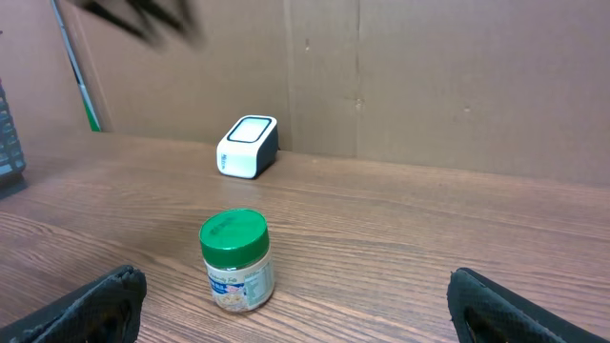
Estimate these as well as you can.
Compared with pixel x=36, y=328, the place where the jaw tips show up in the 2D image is higher.
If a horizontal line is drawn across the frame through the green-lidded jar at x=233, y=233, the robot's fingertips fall below it.
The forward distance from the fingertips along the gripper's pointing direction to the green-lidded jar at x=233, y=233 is 17.0 centimeters.
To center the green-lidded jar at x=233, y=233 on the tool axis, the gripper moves 6.6 centimeters to the left and 10.6 centimeters down.
